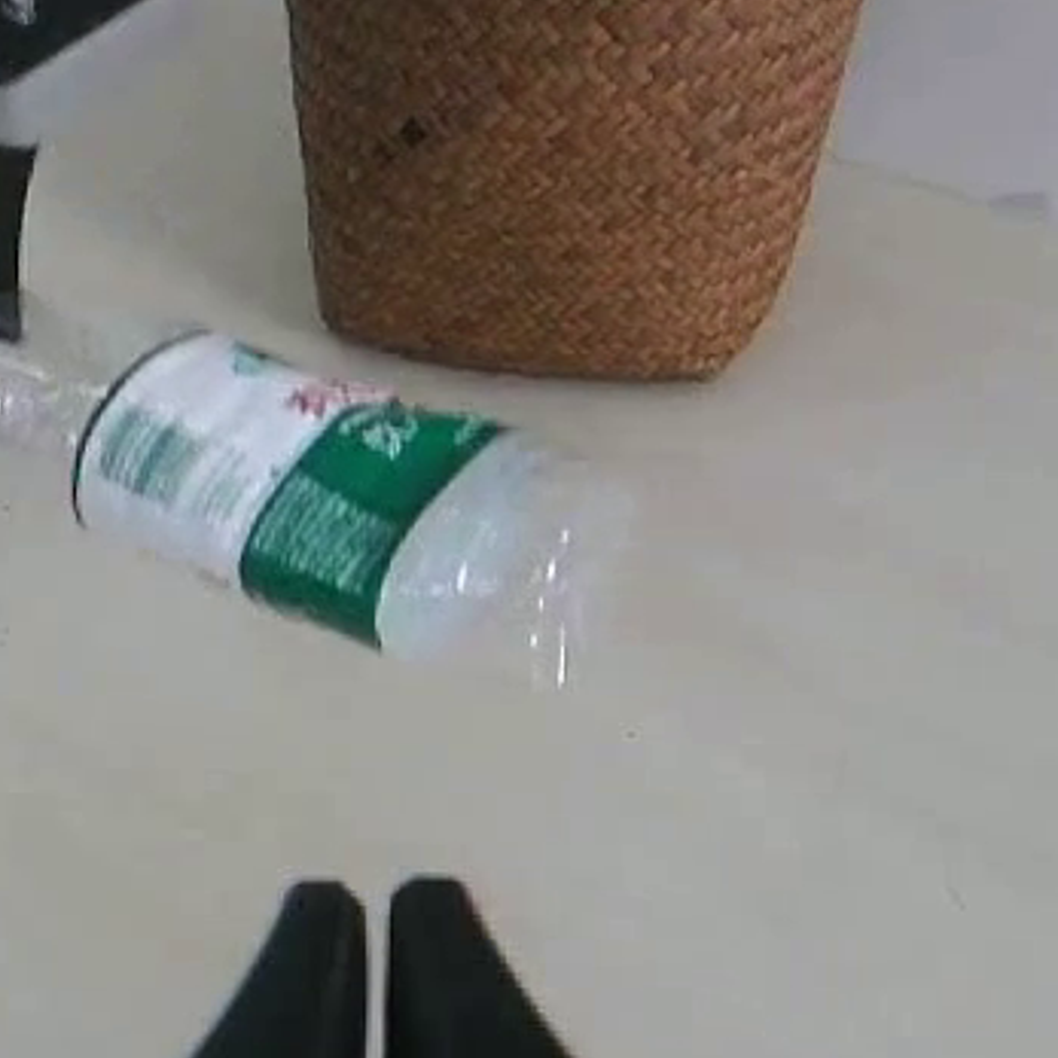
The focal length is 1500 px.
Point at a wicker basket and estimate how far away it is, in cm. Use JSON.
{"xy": [565, 114], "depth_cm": 49.3}
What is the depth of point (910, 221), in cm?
65.9
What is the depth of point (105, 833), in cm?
43.6
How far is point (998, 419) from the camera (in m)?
0.56
